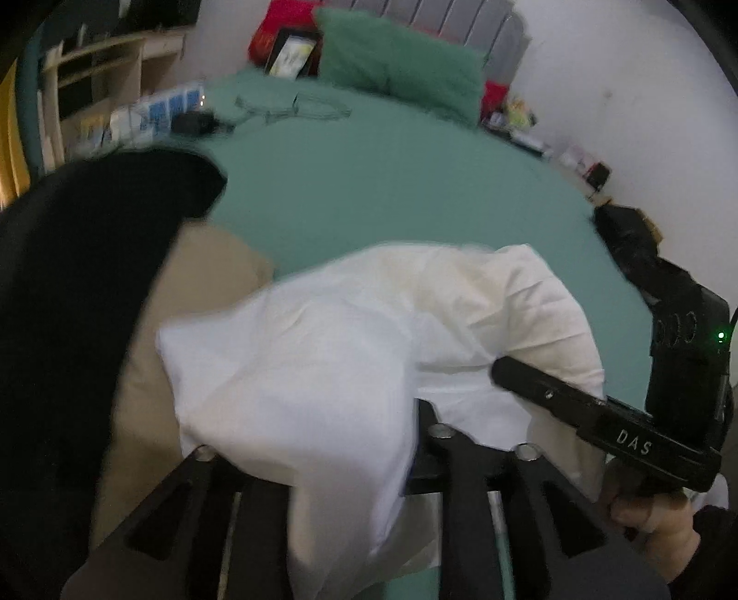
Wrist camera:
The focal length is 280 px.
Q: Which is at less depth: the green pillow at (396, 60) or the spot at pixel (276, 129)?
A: Going with the spot at pixel (276, 129).
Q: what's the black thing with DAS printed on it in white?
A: It's a hand-held gripper device, held by a person's hand.
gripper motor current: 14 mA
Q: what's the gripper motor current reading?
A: The gripper motor current is 14 mA.
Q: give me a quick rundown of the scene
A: A bedroom with a large bed, seen from a gripper camera with black jaws at the bottom edge. A white cloth is bunched up in front of the camera, and a second gripper is held in a hand on the right. Pillows lie by a grey headboard at the far end, and there are shelves at the back left.
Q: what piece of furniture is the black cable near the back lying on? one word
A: Bed
